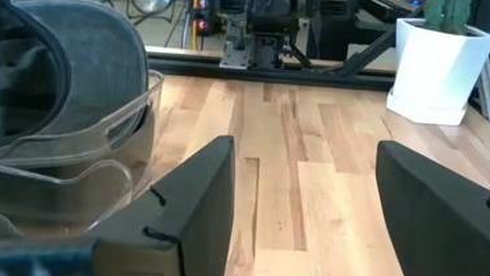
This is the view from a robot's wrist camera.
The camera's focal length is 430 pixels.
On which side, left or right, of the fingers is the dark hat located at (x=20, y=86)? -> Left.
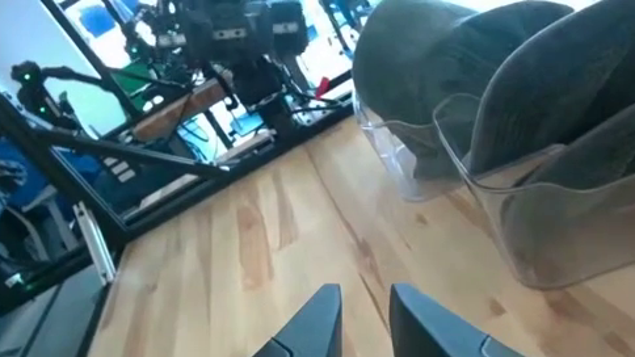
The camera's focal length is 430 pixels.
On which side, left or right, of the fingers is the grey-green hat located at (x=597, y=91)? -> Right.
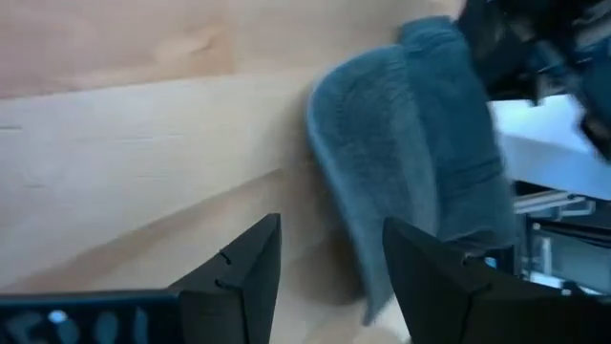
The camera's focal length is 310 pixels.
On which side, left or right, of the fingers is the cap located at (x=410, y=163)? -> Right.
